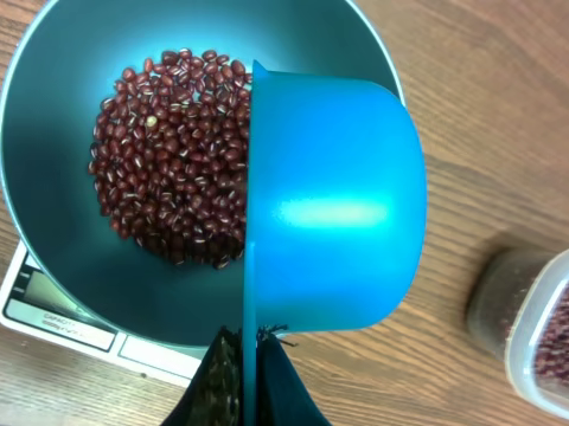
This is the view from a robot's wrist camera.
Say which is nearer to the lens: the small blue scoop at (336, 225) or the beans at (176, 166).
Pretty sure it's the small blue scoop.
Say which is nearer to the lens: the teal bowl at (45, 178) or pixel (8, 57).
Pretty sure it's the teal bowl at (45, 178).
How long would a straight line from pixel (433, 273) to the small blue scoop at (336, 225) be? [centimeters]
Straight line: 25 centimeters.
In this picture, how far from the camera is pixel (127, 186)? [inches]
8 inches.
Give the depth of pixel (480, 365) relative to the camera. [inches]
Looks like 14 inches.
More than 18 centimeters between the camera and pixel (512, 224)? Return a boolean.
True
